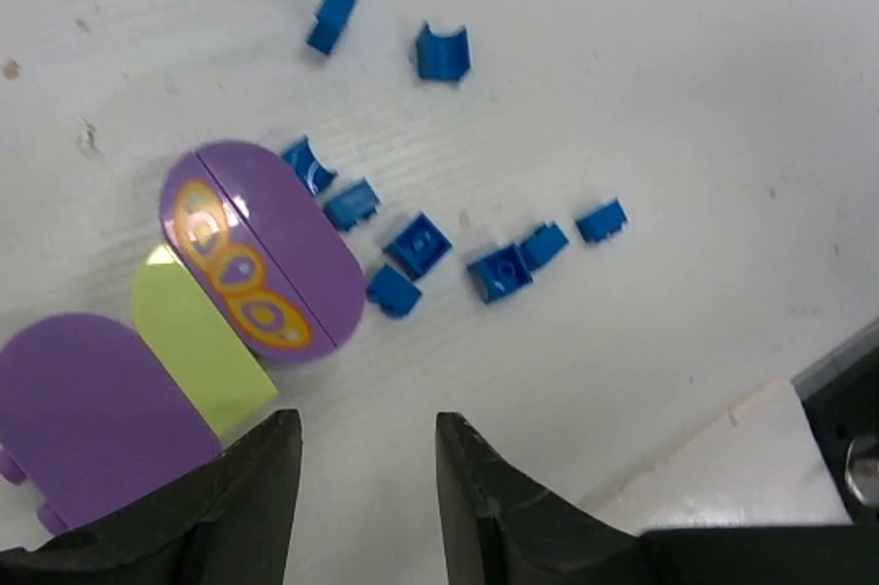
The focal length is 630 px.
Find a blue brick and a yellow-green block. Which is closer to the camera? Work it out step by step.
Blue brick: pixel (420, 246), depth ≈ 20.7 cm
Yellow-green block: pixel (180, 322), depth ≈ 15.6 cm
Comparison: 15.6 < 20.7
Closer: yellow-green block
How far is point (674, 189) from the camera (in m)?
0.253
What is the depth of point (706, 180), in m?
0.259
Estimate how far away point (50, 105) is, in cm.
17.9
